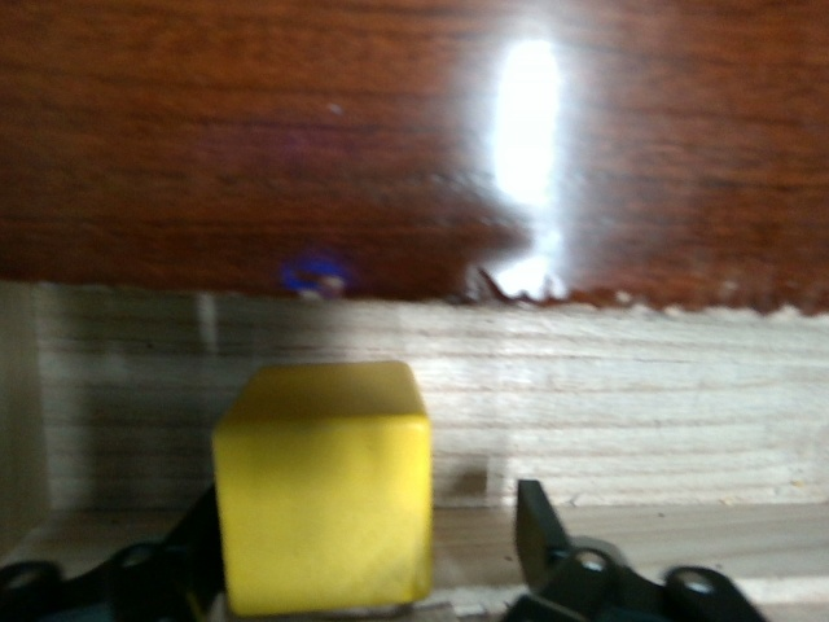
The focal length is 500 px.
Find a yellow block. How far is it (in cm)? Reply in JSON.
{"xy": [324, 452], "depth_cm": 10.4}
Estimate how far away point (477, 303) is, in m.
0.071
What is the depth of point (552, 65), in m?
0.067
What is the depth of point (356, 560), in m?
0.107
